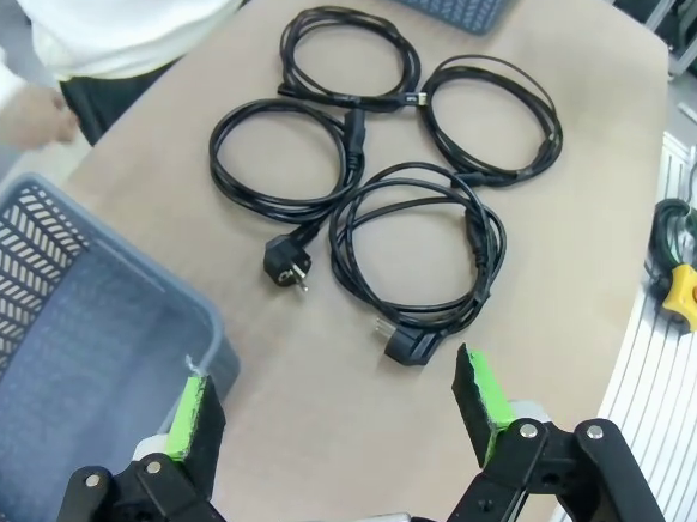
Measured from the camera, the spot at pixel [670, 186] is 24.7 inches away.
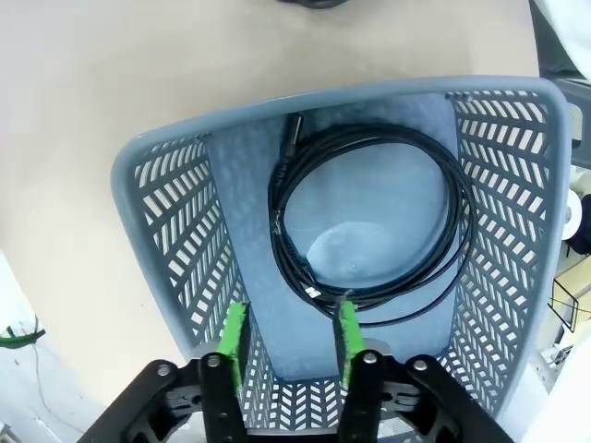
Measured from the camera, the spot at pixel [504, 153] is 7.1 inches away.
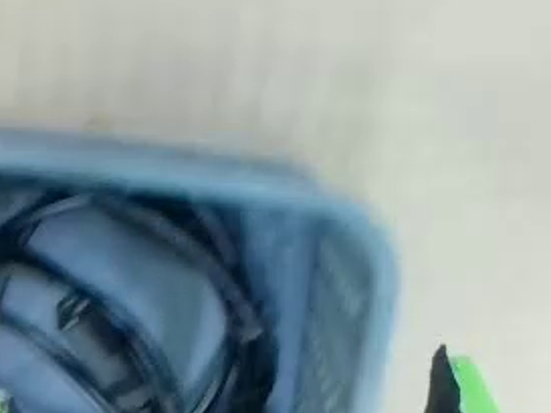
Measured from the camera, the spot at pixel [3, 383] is 12.9 inches away.
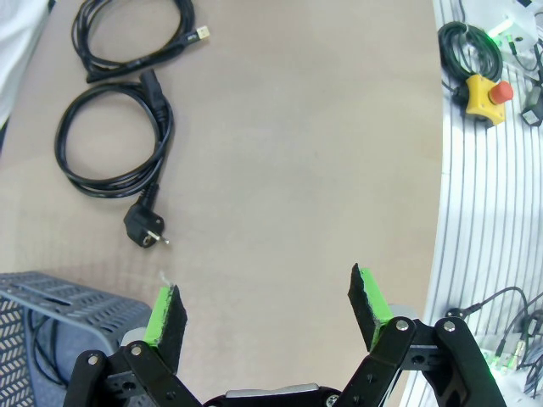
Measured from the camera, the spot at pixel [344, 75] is 13.2 inches away.
